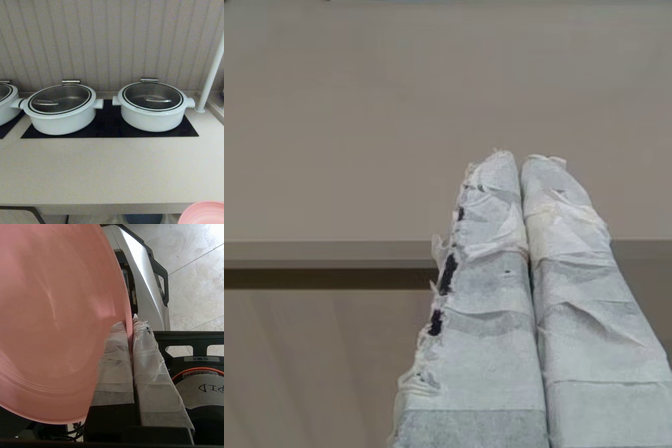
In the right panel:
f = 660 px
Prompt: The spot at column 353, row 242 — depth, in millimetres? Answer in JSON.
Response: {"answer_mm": 329}

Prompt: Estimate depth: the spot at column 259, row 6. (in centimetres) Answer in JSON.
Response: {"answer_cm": 51.6}

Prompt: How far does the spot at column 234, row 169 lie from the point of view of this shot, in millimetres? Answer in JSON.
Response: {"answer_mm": 373}

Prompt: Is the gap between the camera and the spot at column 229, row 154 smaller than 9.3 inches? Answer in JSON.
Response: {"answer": false}

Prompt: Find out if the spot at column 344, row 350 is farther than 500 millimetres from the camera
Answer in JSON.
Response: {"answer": false}

